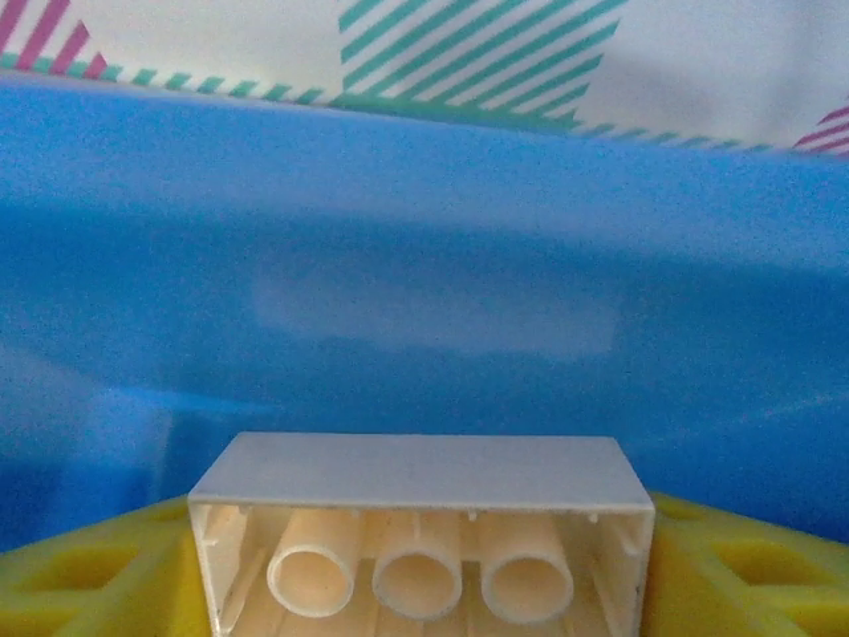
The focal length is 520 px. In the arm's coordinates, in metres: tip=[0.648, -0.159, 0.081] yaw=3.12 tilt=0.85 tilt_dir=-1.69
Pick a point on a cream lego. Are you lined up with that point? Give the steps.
Cream lego: at (419, 467)
Going straight down, the gripper lands at: (421, 517)
Error right in the picture ≈ -0.001 m
Error up in the picture ≈ 0.007 m
Picture right, in the arm's axes = (cos(yaw), sin(yaw)) = (cos(3.12), sin(3.12)) = (-1.000, 0.022)
Picture up, in the arm's axes = (-sin(yaw), cos(yaw)) = (-0.022, -1.000)
Move = error right · picture right + error up · picture up = -0.001 · (-1.000, 0.022) + 0.007 · (-0.022, -1.000) = (0.001, -0.007) m
Goal = tip + move = (0.648, -0.159) + (0.001, -0.007) = (0.649, -0.166) m
Distance to move = √(0.001² + (-0.007)²) = 0.007 m
Lined up (within 0.02 m)? 0.007 < 0.02, so yes
